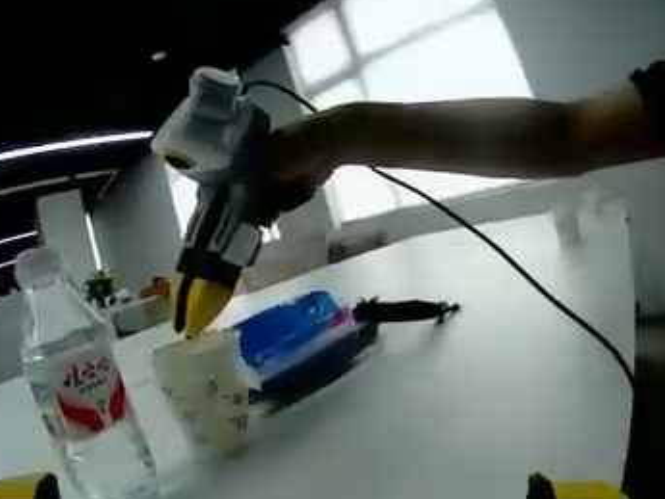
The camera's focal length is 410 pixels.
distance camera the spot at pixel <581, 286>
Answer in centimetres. 46.7
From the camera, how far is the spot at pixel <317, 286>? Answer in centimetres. 111.6
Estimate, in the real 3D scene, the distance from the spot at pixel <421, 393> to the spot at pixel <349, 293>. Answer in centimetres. 56.4
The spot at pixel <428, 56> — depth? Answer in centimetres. 251.8
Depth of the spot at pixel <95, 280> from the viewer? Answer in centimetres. 336.9
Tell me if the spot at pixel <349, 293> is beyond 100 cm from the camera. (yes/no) No.
